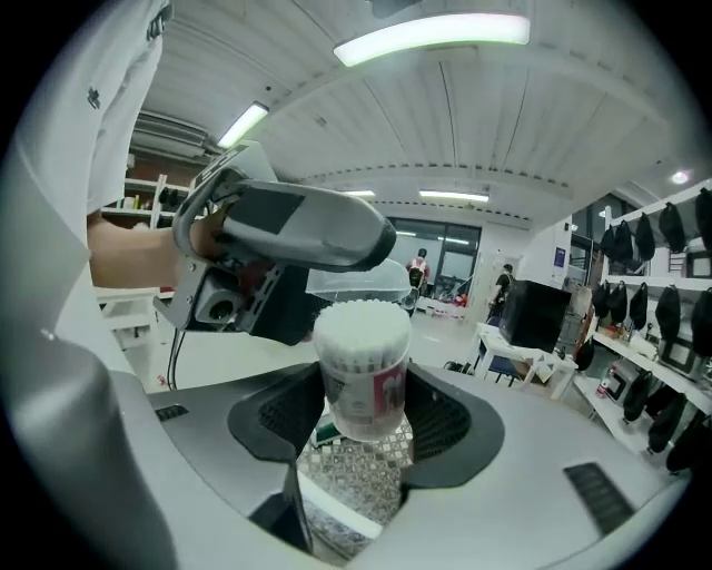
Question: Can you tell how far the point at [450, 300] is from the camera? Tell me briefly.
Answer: Roughly 4.14 m from the viewpoint.

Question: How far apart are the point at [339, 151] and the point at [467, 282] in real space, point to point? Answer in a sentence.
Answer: It comes to 4.11 m.

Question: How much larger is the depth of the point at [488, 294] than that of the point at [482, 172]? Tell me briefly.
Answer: 1.22 m farther.

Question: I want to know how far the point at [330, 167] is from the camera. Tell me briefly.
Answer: Close to 3.03 m.

